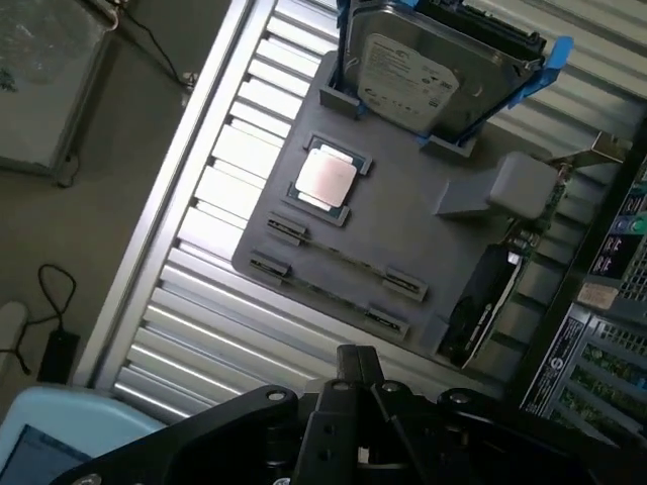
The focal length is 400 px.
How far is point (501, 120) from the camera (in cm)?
34.8
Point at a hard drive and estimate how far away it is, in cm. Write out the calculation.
Location: (435, 66)
Edge pixels: (343, 29), (511, 97)
Size in pixels = √((511 − 343)² + (97 − 29)²) = 181 px
Physical size ≈ 10.5 cm
Distance = focal length × physical size / size in pixels = 400 × 10.5 / 181 = 23.2 cm
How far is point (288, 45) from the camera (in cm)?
35.1
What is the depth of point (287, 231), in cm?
32.3
